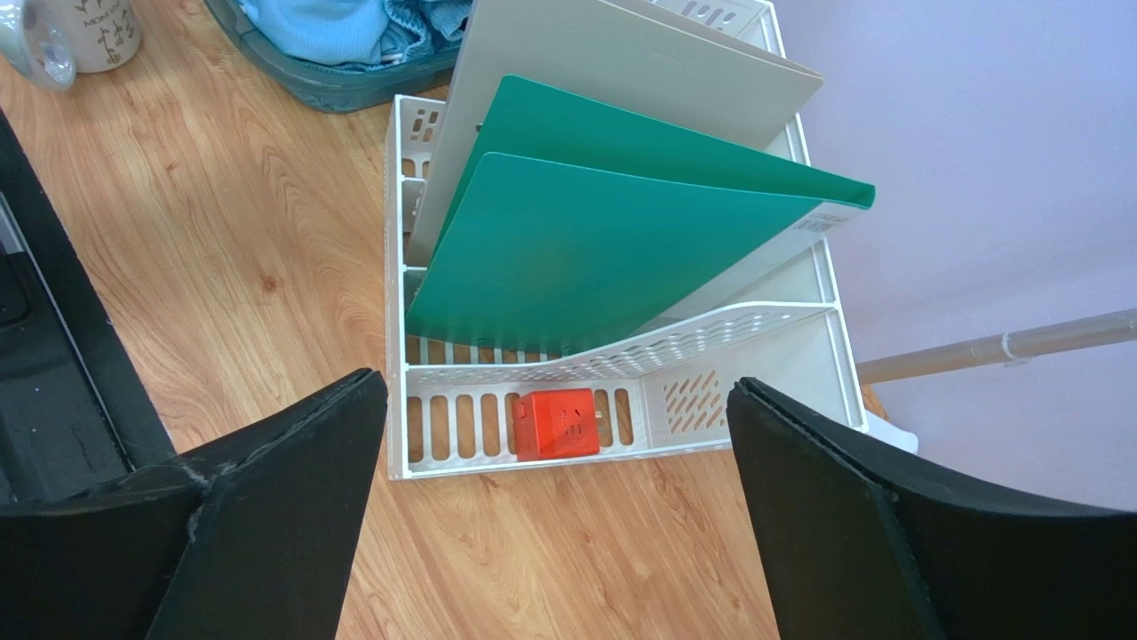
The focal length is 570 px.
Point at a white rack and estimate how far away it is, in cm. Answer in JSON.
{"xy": [401, 267], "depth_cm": 45.7}
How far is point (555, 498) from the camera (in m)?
0.549
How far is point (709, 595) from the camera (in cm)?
58.2
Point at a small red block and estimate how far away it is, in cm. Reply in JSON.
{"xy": [557, 424], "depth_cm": 49.9}
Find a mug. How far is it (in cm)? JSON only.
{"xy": [80, 34], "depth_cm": 44.6}
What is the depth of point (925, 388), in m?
0.694
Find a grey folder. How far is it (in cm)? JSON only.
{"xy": [627, 60], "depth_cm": 35.6}
